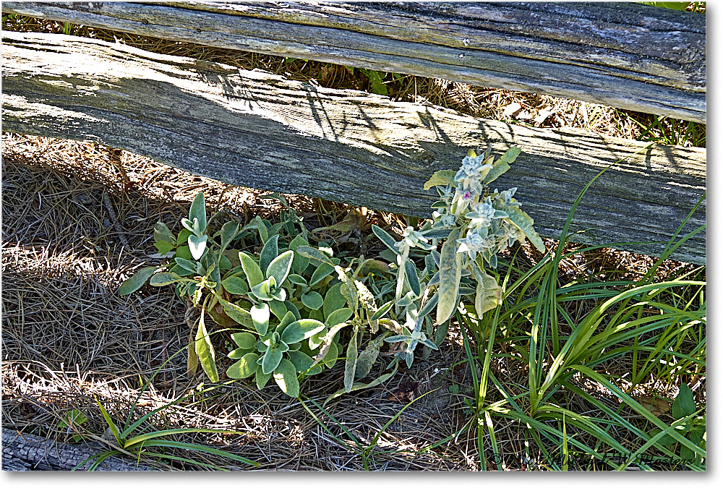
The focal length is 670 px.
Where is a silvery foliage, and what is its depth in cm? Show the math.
Pixel: (461, 247)
Edge pixels: (398, 353), (511, 147)
Size in pixels = sqrt((511 - 398)**2 + (353 - 147)**2) = 235 px
Real size ~ 26.3 cm
Distance from the camera = focal length * real size / size in pixels = 670 * 26.3 / 235 = 75.0 cm
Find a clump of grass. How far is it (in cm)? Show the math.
Pixel: (589, 362)
Edge pixels: (476, 390), (704, 336)
Size in pixels = sqrt((704 - 476)**2 + (390 - 336)**2) = 234 px
Real size ~ 30.8 cm
Distance from the camera = focal length * real size / size in pixels = 670 * 30.8 / 234 = 88.2 cm
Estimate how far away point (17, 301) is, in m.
0.95
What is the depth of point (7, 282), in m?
0.96
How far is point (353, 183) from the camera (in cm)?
89.4
